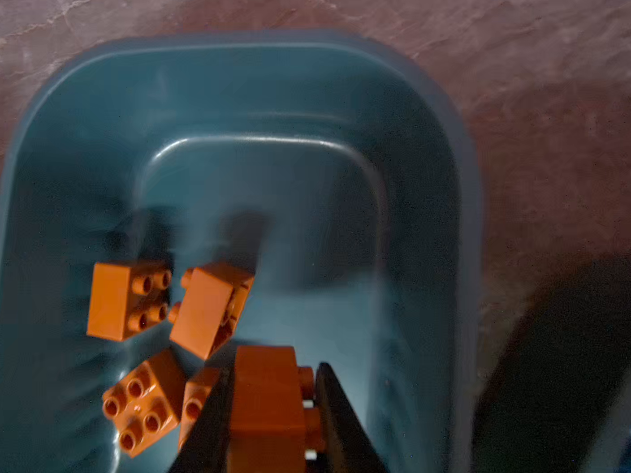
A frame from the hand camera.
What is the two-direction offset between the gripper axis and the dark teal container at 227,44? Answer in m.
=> left 0.012 / up 0.089
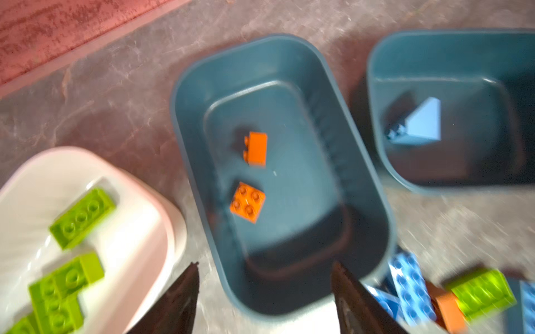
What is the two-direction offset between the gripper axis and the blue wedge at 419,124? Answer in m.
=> right 0.182 / up 0.030
